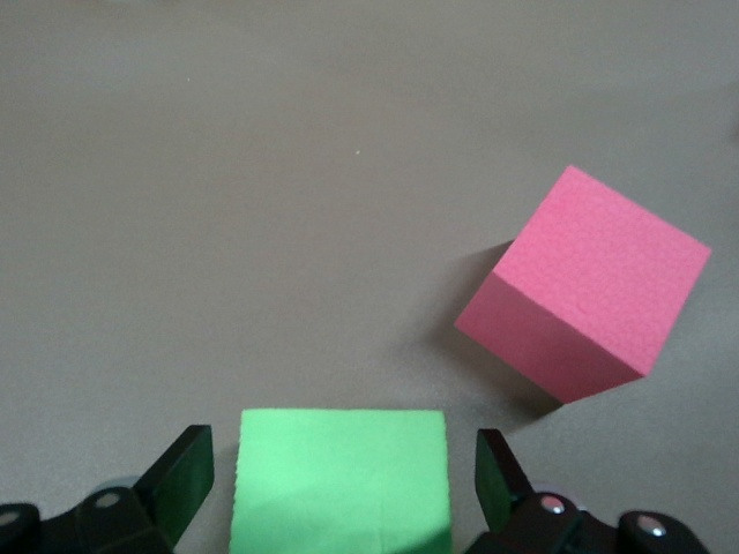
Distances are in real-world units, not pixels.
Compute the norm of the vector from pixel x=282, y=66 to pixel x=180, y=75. 5.8 cm
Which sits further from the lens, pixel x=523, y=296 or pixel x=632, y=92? Pixel x=632, y=92
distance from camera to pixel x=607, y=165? 25.1 cm
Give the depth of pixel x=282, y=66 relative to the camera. 26.4 cm
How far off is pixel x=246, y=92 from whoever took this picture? 25.4 cm
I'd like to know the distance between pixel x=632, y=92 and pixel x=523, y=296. 20.6 cm
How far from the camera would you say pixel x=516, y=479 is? 11.6 cm
